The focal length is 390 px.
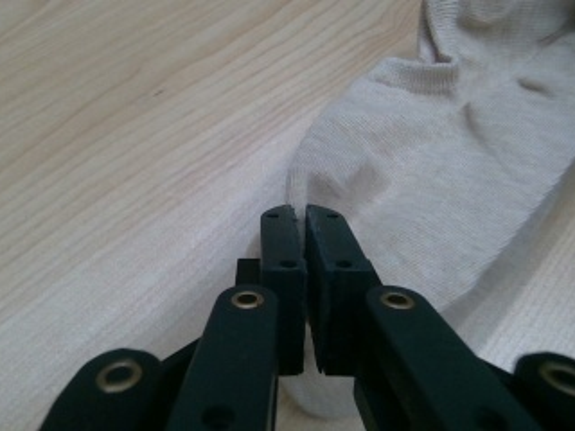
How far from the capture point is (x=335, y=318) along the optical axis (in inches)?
3.09

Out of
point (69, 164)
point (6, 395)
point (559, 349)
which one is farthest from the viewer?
point (69, 164)

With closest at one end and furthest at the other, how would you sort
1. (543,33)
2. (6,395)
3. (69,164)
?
(6,395)
(69,164)
(543,33)

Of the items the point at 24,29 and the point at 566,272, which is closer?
the point at 566,272

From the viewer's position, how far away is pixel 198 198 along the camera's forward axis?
169 millimetres

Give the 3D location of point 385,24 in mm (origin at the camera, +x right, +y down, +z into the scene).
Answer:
(57, -112, 232)

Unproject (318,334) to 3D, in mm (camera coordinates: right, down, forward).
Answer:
(6, 25, 83)

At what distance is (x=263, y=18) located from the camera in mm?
229

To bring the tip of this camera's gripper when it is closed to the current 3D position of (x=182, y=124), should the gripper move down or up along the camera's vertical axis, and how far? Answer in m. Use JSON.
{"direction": "up", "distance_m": 0.052}

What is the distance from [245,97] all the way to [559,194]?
0.502 feet

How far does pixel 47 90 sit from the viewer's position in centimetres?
19.4

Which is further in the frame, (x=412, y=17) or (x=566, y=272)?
(x=412, y=17)

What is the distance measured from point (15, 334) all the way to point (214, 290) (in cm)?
7.5

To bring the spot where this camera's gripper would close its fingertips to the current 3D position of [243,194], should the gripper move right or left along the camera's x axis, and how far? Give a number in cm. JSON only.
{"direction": "left", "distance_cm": 2.1}

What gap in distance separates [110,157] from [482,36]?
0.640 ft

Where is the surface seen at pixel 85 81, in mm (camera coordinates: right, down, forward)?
(-107, -71, 198)

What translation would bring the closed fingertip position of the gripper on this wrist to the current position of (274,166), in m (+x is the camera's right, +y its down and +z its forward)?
(-0.008, -0.030, 0.066)

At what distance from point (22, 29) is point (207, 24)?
0.108 metres

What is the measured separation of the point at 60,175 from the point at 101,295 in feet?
0.208

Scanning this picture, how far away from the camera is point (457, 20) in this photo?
20.8 cm

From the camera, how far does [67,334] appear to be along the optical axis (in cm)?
13.9

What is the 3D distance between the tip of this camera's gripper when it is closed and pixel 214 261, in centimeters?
5.4

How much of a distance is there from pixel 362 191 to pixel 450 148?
1.99 inches

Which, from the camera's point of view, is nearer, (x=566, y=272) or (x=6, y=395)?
(x=6, y=395)

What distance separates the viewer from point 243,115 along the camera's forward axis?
0.193 meters

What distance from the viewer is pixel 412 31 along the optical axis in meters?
0.230

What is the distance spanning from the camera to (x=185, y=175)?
17.5 centimetres
